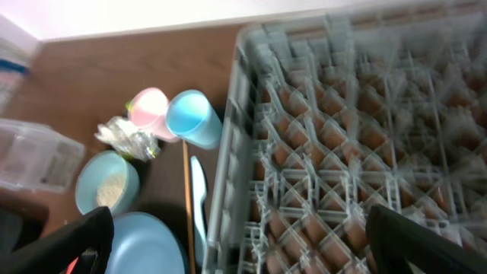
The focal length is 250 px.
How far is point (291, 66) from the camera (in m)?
0.44
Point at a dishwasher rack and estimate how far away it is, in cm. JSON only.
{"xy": [355, 121], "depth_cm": 36.6}
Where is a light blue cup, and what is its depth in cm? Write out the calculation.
Position in the image: (203, 132)
Edges: (186, 140), (206, 99)
Size in pixels = sqrt((206 - 186)^2 + (140 - 99)^2) = 46 px
Actual size: about 7.2 cm
Depth = focal length * actual size / size in pixels = 250 * 7.2 / 46 = 39.1 cm
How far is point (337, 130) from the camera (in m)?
0.37
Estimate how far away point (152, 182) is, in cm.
46.4
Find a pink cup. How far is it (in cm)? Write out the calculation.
Position in the image: (149, 103)
Edges: (143, 90), (154, 135)
Size in pixels = sqrt((154 - 143)^2 + (135 - 90)^2) = 46 px
Actual size: about 8.3 cm
Depth = focal length * actual size / size in pixels = 250 * 8.3 / 46 = 45.1 cm
